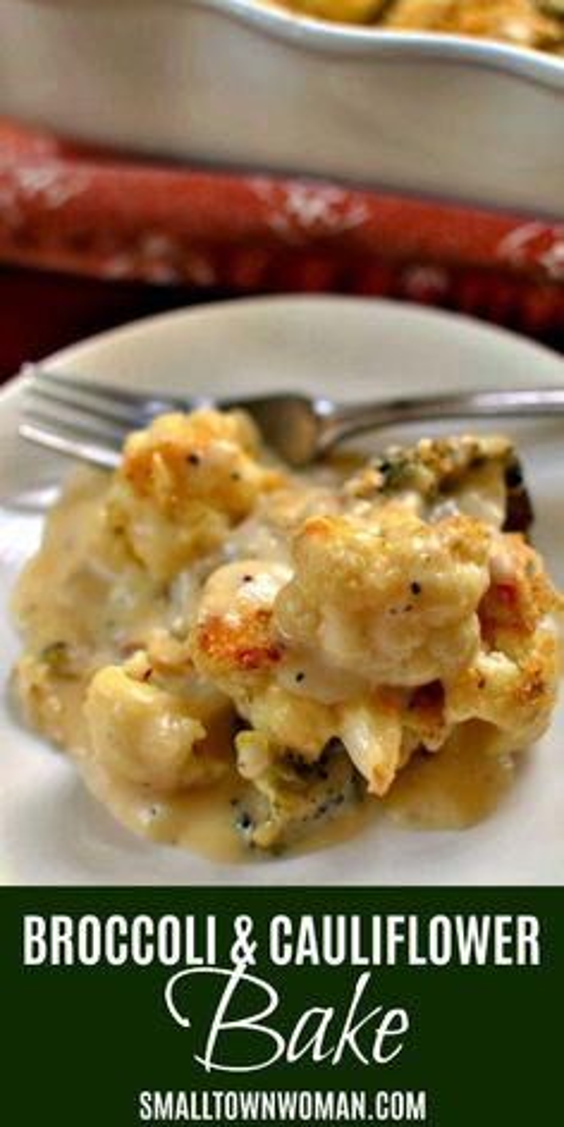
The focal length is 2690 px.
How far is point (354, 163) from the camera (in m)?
0.560
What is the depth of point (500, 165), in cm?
54.2
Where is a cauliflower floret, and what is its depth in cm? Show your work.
Location: (388, 595)
Edges: (276, 602), (486, 588)
Size in pixels = sqrt((486 - 276)^2 + (602 - 588)^2) = 210 px
Actual size ≈ 4.0 cm
Distance from the camera = focal length * actual size / size in pixels = 2690 * 4.0 / 210 = 51.2 cm
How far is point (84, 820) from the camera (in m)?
0.524
